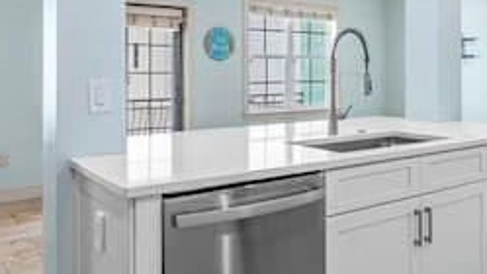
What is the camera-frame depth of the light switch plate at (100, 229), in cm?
175.1
